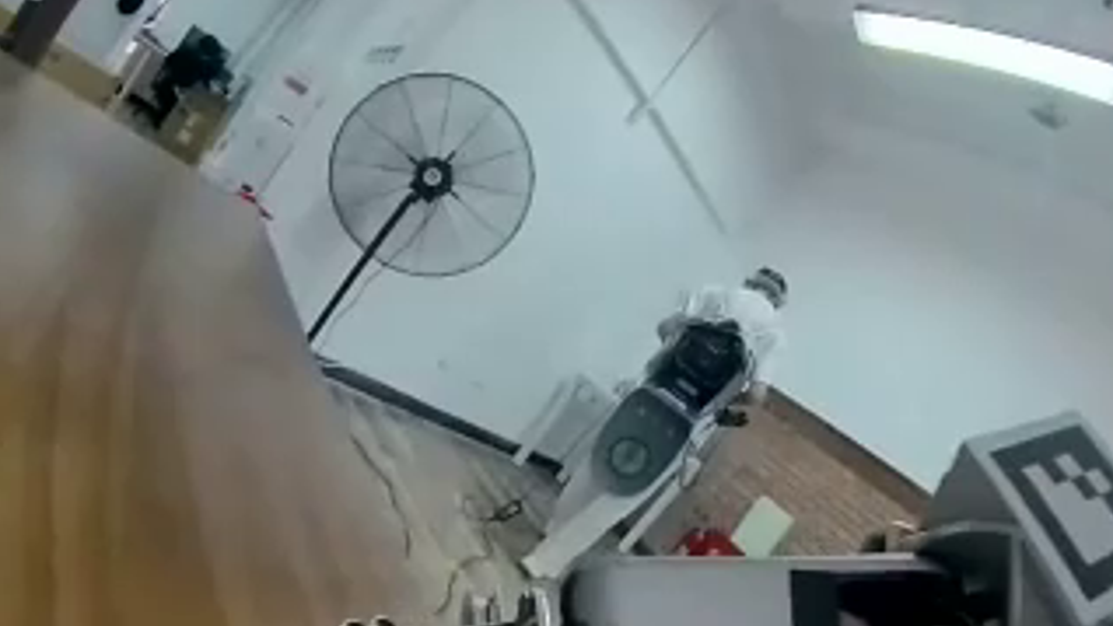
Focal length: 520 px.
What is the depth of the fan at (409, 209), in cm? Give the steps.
Actual size ≈ 74.8 cm
Opposite edges: (335, 201), (519, 222)
Apparent size = √((519 − 335)² + (222 − 201)²) = 185 px
Distance from the camera = focal length × actual size ÷ apparent size = 520 × 74.8 ÷ 185 = 210.2 cm
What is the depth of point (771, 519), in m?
2.838
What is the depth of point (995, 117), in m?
2.255
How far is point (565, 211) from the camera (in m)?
2.738
